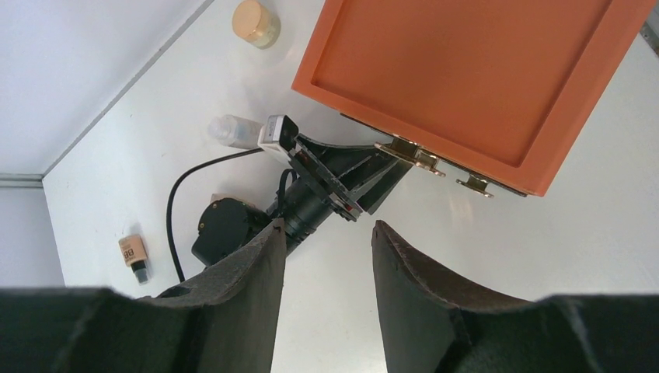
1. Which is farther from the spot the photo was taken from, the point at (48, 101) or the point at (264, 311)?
the point at (48, 101)
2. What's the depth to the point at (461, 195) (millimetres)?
roughly 379 mm
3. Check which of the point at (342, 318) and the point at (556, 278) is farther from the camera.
the point at (342, 318)
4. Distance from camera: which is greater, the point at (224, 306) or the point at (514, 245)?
the point at (514, 245)
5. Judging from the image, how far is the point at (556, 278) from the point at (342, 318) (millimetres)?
roughly 252 mm
